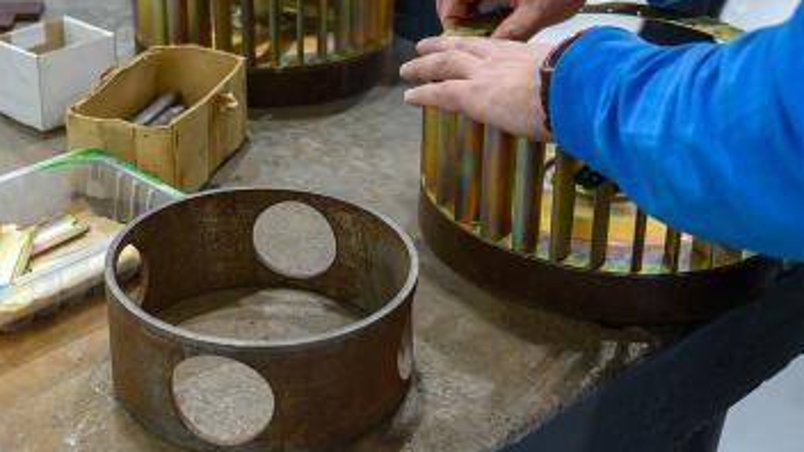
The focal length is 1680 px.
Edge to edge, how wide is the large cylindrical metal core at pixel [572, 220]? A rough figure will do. The breadth of the large cylindrical metal core at pixel [572, 220] is about 0.3 m.
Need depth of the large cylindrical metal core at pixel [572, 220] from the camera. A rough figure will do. The distance from the camera to the large cylindrical metal core at pixel [572, 220] is 1.3 m.
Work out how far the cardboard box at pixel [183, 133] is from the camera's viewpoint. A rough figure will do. The distance between the lens and the cardboard box at pixel [183, 133] is 1.5 m.
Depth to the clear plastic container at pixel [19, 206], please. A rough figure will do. Measured from the camera, the clear plastic container at pixel [19, 206] is 1.5 m away.
